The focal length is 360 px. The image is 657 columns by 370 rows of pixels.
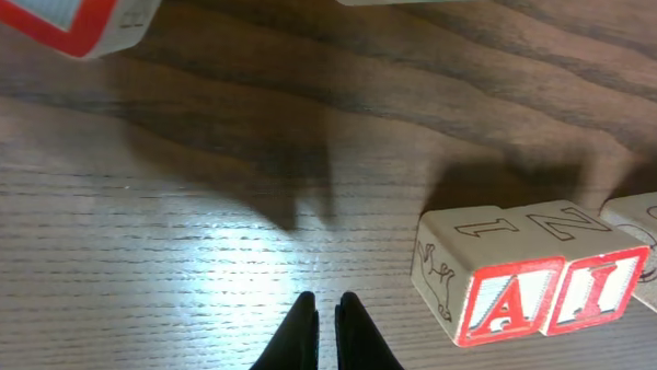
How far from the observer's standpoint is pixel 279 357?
0.200 ft

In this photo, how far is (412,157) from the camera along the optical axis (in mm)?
107

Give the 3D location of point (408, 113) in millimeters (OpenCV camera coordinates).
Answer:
(23, -20, 101)

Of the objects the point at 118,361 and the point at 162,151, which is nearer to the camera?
the point at 162,151

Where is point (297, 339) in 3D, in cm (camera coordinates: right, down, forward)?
(-0.6, 2.9, 6.7)

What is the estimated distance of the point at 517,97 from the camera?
107mm

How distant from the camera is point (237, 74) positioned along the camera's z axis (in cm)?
8.5

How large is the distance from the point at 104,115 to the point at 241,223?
0.044 metres

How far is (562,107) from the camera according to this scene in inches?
4.42

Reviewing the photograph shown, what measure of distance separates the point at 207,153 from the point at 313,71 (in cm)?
3.4

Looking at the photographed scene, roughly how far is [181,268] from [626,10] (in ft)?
0.493

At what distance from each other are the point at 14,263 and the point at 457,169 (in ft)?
0.418

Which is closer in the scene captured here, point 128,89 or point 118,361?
point 128,89

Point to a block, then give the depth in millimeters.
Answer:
(495, 291), 97 millimeters

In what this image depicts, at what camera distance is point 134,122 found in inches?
3.32

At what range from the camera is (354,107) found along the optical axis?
0.315 ft

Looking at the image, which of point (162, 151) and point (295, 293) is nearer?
point (162, 151)

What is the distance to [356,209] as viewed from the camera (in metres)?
0.110
